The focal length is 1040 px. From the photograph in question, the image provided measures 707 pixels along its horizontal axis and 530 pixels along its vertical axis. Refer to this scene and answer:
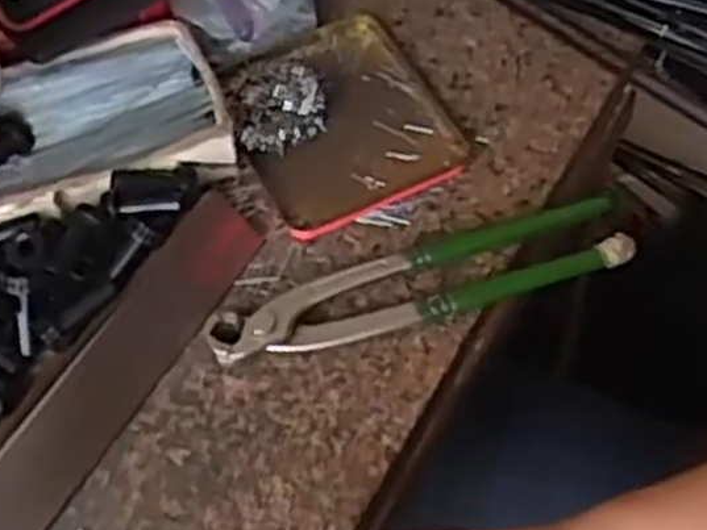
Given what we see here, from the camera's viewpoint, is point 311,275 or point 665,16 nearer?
point 311,275

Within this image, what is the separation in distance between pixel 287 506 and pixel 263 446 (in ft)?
0.10

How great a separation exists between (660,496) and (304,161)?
10.06 inches

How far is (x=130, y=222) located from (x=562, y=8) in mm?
271

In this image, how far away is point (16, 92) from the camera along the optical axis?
0.53 metres

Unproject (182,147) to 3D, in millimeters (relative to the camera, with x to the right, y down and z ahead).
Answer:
(-81, -56, 506)

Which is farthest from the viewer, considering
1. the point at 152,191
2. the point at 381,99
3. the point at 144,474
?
the point at 381,99

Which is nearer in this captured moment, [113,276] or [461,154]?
[113,276]

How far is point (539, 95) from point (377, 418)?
20.5cm

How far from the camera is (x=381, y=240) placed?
511 mm

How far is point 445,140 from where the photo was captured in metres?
0.54

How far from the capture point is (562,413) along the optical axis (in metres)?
0.63

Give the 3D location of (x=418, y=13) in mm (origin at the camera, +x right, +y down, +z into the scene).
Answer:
(37, -143, 595)

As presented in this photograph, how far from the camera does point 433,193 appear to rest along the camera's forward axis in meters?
0.53

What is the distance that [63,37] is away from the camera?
536 mm

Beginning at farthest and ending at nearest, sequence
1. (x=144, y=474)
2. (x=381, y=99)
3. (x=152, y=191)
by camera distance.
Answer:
(x=381, y=99) → (x=152, y=191) → (x=144, y=474)

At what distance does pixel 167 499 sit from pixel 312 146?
0.643 ft

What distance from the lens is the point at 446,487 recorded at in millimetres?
586

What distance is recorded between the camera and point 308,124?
541 mm

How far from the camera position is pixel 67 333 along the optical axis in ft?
1.56

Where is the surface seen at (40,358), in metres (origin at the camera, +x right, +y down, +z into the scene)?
(-0.141, 0.042, 0.481)

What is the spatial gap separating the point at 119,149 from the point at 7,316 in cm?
10.1
